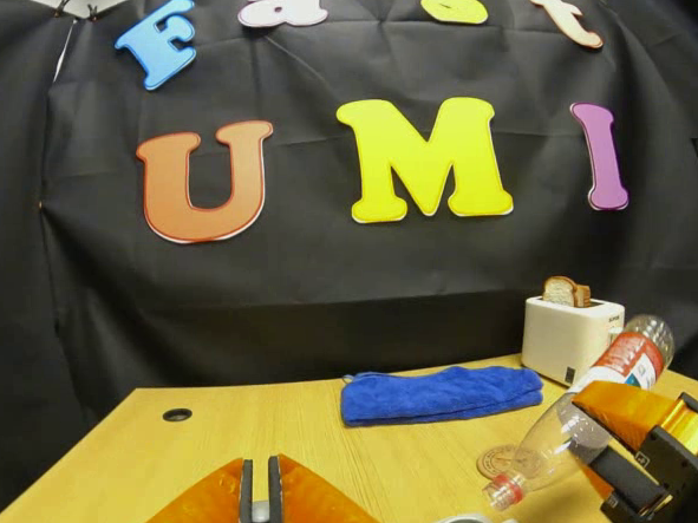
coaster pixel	(x=497, y=459)
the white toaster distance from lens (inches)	22.7
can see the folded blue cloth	Yes
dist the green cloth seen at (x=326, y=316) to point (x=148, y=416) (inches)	Green cloth not found
